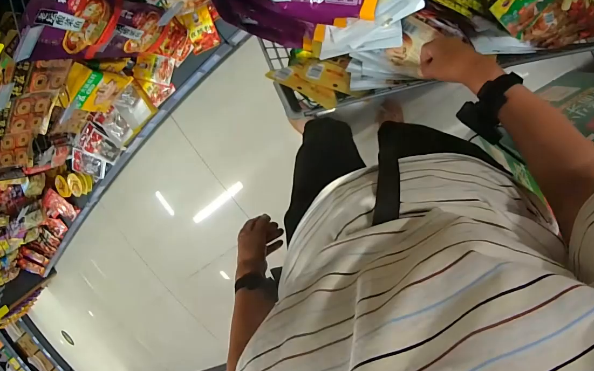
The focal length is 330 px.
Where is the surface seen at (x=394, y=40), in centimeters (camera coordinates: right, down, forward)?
(17.1, -26.0, 53.6)

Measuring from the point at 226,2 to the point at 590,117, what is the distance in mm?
893

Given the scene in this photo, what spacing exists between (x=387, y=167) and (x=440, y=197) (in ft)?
0.269

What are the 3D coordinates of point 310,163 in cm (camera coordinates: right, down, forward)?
(3.4, -5.8, 85.4)

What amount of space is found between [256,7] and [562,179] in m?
0.499

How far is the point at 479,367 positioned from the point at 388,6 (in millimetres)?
578

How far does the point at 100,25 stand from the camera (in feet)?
2.037

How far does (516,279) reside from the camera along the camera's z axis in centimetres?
15.1

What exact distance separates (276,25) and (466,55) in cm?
32.6

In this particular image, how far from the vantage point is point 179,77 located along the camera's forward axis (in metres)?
1.208

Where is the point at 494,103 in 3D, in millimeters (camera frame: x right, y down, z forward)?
(244, -98, 350)

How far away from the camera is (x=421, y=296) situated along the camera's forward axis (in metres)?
0.180

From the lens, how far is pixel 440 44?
1.381 ft

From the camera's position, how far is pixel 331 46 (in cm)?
60.2

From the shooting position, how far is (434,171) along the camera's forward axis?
1.163ft

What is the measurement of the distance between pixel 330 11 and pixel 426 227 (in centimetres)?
43.2

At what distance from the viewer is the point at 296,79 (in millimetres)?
576

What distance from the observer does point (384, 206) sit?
0.318m
